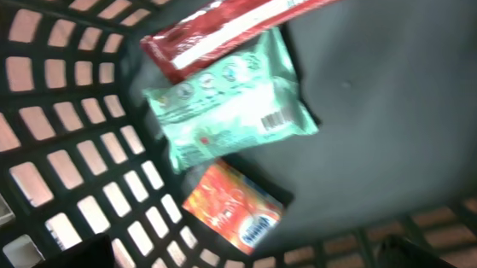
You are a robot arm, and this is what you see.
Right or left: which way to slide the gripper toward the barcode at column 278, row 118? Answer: Right.
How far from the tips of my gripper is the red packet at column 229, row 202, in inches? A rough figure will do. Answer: Roughly 5in.
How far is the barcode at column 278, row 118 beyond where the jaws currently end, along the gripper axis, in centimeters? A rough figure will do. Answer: Roughly 12cm.
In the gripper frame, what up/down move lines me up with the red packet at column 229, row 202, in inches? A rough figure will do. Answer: 3in down.
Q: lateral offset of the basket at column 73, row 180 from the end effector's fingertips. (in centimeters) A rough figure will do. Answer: 11cm to the left.
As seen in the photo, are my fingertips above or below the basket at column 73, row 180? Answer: Below.
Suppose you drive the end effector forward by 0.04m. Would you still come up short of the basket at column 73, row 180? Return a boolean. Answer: True
